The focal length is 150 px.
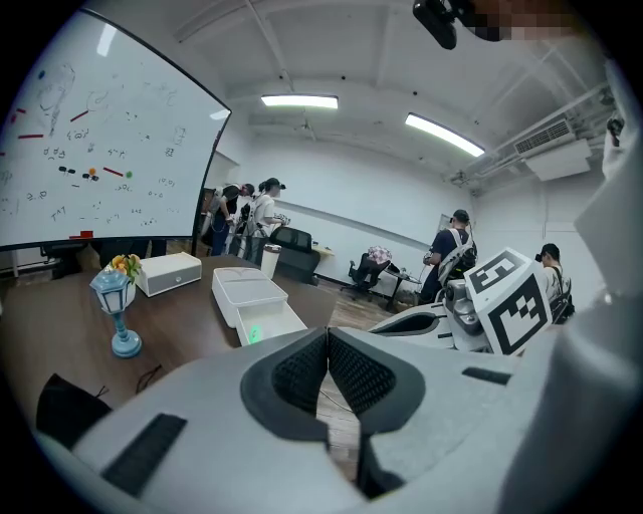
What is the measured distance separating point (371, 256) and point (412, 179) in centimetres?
205.6

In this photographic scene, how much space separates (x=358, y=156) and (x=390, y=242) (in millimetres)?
1968

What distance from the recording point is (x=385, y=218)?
294.5 cm

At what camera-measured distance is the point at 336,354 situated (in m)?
0.092

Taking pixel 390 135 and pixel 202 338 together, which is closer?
pixel 202 338

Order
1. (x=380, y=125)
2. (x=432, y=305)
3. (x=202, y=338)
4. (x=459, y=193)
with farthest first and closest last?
(x=459, y=193)
(x=380, y=125)
(x=202, y=338)
(x=432, y=305)

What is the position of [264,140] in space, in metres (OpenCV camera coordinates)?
(-1.432, -2.802, 3.044)

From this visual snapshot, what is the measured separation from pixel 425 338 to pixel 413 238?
335.3cm

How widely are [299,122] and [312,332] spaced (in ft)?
12.191

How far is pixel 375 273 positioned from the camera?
2602 millimetres

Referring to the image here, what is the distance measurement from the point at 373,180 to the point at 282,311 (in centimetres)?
318.8

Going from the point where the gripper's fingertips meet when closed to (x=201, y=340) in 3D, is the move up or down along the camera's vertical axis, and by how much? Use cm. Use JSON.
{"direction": "down", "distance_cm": 16.1}

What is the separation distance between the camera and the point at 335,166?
294.2 cm

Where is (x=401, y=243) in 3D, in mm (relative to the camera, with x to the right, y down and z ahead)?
(1633, -232, 2966)

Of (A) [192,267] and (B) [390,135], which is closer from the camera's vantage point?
(A) [192,267]

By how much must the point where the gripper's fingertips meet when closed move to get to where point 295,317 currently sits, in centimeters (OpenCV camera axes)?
(-9.1, 13.7, 32.2)

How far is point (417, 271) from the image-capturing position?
2.978 m

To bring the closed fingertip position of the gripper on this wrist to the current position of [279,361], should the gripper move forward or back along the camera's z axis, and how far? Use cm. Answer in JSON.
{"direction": "back", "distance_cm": 5.0}

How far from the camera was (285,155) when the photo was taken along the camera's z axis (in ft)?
9.957

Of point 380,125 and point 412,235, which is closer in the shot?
point 380,125

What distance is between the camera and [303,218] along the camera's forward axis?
3.172 meters

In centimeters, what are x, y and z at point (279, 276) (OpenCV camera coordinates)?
(-25.5, 13.0, 86.2)

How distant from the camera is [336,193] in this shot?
300.7 cm

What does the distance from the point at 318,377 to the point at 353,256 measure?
3092mm

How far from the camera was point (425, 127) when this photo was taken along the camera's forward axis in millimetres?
1397

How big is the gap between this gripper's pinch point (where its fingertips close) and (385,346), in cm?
4.7

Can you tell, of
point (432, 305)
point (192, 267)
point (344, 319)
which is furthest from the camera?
point (344, 319)
